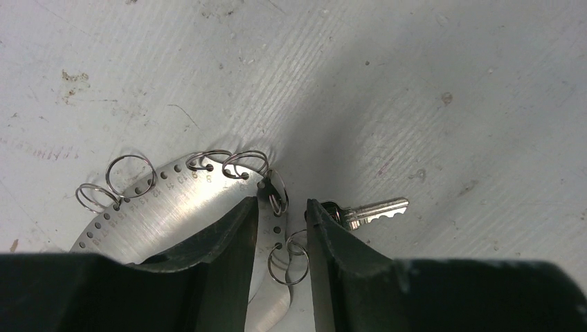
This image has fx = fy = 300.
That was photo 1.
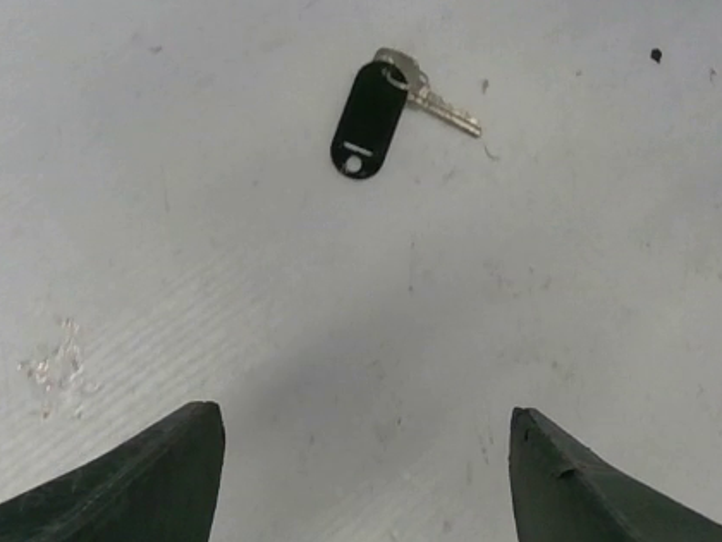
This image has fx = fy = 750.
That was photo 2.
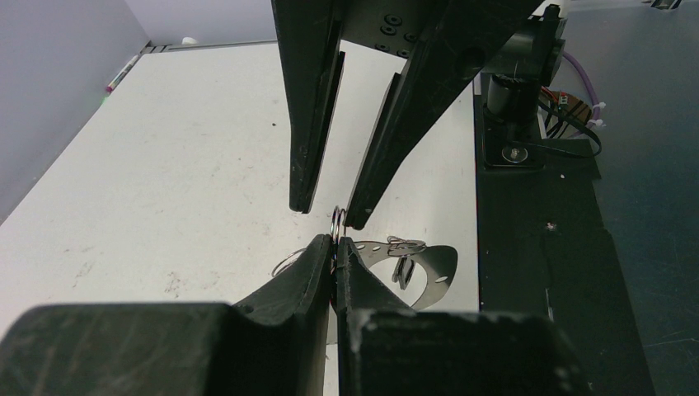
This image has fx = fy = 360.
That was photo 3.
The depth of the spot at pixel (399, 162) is 0.127 meters.
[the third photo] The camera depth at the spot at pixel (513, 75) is 0.398 meters.
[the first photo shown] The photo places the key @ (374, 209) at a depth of 0.154 meters.
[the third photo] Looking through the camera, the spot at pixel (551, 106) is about 0.486 meters away.
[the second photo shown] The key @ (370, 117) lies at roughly 0.304 meters from the camera.
